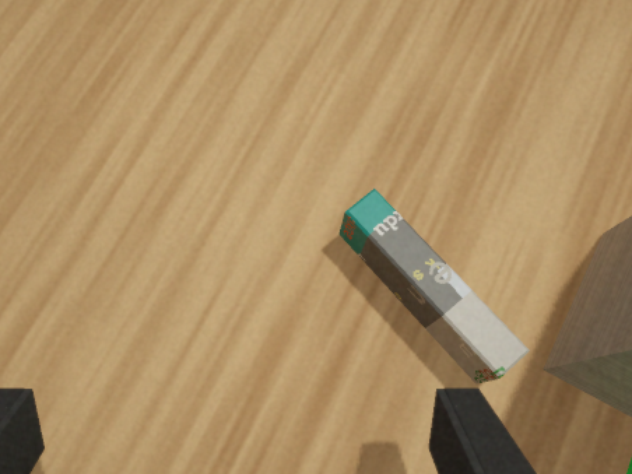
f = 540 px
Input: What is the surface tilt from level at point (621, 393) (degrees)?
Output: 90
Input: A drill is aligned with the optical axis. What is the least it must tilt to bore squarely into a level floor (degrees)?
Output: 20
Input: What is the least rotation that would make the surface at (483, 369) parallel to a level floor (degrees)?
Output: 89
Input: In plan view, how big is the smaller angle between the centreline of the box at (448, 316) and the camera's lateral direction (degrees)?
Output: 49
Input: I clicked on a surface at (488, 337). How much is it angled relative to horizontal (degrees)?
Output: 0
